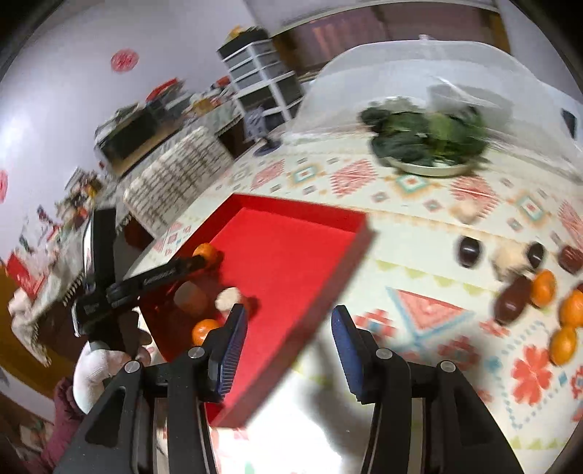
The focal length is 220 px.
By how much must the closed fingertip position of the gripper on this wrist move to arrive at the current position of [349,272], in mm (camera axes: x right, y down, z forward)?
(55, -17, 71)

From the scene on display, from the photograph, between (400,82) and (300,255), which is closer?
(300,255)

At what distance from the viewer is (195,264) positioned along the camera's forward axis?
24.9 cm

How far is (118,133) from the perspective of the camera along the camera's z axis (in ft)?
2.833

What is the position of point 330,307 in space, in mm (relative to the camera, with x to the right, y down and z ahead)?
(38, 50, 193)

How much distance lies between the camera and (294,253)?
255 millimetres

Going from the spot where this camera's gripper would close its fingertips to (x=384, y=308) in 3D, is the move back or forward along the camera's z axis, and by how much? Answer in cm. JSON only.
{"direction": "forward", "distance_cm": 4.5}

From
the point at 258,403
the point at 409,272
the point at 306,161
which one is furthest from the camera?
the point at 306,161

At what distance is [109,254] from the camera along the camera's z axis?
155 millimetres

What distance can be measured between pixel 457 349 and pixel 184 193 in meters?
0.770

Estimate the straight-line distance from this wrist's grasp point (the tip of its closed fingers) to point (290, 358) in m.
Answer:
0.064

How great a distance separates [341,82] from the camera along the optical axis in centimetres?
38.6

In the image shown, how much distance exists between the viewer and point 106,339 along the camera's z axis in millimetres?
136

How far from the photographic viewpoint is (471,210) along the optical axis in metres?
0.175

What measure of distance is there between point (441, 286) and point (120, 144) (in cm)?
145.9

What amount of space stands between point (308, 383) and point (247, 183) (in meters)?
0.384

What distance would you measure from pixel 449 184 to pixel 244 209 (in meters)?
0.316

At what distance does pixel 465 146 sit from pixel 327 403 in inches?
12.88

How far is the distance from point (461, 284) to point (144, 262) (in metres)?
0.532

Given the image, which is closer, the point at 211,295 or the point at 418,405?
the point at 418,405

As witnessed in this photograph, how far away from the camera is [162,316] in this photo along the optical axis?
27.2cm

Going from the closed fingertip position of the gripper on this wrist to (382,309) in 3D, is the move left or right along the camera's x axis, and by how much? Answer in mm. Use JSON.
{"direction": "right", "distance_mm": 80}

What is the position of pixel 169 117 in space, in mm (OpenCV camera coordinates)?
(-751, -845, 1083)

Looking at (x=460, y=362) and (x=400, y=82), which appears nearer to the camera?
(x=460, y=362)

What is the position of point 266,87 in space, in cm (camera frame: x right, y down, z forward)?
(-14.0, -105.2, 114.7)

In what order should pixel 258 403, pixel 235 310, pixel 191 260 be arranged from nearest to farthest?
pixel 235 310 → pixel 258 403 → pixel 191 260

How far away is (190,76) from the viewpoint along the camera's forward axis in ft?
4.541
